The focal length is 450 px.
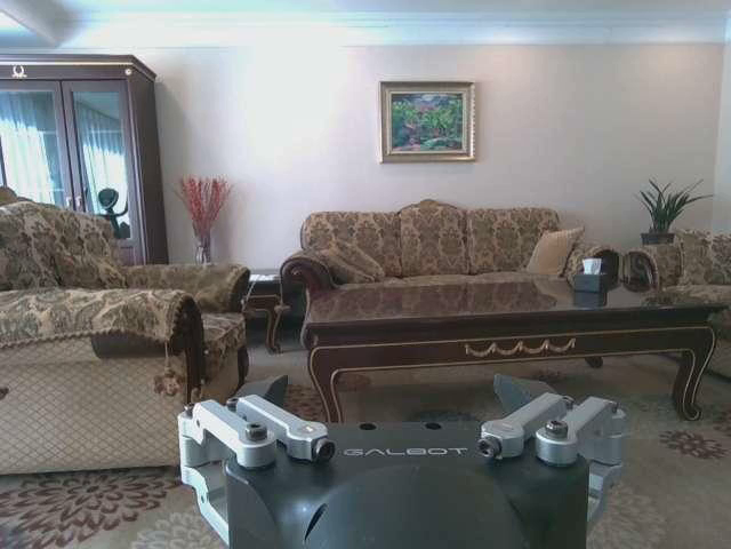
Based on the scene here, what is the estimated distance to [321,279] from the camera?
2945 millimetres

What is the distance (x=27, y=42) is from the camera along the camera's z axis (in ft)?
11.30

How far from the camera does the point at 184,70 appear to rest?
11.750ft

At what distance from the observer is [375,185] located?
3.80 m

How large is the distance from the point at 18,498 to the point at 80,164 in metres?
2.51

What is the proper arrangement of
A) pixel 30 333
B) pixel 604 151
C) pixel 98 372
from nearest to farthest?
1. pixel 30 333
2. pixel 98 372
3. pixel 604 151

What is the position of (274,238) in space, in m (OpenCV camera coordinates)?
(-0.783, -0.358, 3.797)

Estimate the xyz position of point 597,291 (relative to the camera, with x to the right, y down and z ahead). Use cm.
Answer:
(109.6, 4.8, 213.1)

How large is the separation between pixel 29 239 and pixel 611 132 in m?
4.21

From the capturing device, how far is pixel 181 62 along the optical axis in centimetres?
357.2

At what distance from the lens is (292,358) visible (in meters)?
2.97

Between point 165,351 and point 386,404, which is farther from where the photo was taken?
point 386,404

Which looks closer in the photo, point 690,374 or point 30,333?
point 30,333

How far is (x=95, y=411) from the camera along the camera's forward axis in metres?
1.52

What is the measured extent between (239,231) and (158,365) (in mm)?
2408

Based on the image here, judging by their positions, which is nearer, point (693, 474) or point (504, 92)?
point (693, 474)

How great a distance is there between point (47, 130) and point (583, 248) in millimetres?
3901

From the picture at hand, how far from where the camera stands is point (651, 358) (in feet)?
8.97

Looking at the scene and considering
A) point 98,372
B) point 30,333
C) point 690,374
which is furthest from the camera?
point 690,374

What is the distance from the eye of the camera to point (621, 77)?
383.3cm

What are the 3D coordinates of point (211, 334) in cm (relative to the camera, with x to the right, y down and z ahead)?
(-63.6, 21.9, 183.5)

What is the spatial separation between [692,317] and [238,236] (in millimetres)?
3148

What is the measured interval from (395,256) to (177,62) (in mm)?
2338
